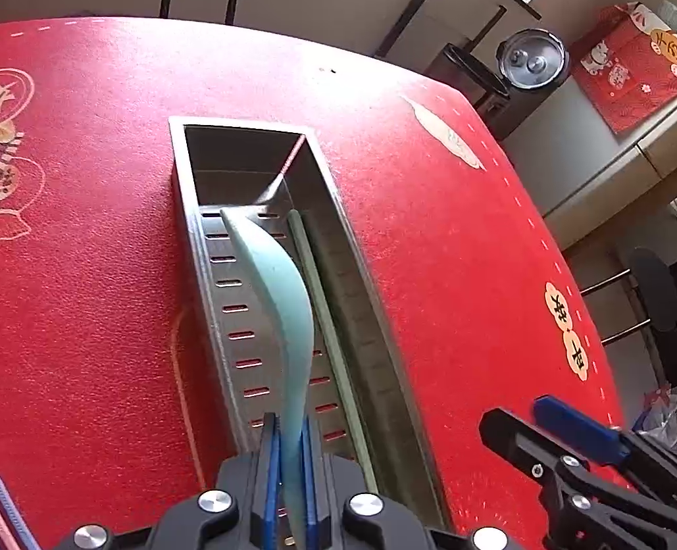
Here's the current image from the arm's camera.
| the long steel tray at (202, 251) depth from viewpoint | 179 millimeters |
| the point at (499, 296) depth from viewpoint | 353 millimeters |
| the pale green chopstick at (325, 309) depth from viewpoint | 242 millimeters |
